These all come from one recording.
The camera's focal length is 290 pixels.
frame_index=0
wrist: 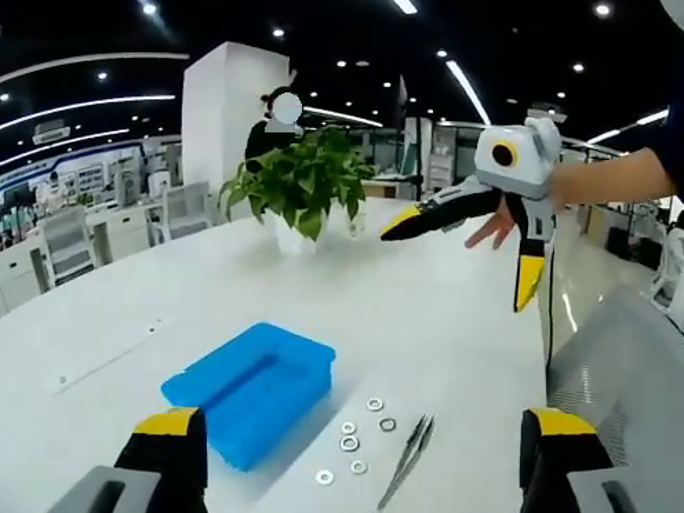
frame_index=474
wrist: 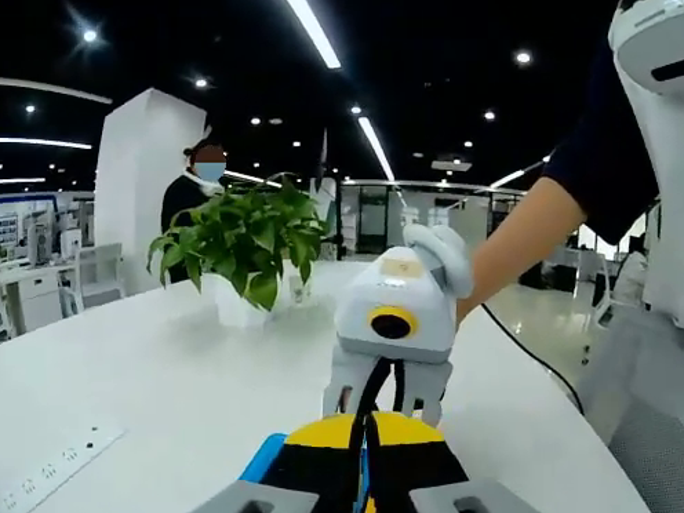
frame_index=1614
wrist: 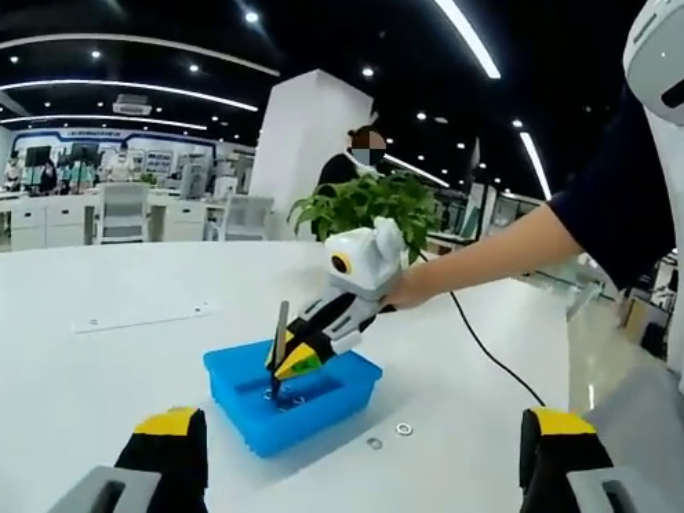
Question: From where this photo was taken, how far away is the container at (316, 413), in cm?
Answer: 24.4 cm

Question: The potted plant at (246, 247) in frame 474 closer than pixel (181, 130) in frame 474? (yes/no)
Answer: yes

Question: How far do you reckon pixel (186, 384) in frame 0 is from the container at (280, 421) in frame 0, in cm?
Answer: 11.8 cm

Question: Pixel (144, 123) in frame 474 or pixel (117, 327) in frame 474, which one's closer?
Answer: pixel (117, 327) in frame 474

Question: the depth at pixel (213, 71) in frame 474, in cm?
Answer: 270.7 cm

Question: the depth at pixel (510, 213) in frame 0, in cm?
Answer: 26.1 cm

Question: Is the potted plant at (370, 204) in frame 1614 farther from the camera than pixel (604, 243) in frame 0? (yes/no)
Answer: no

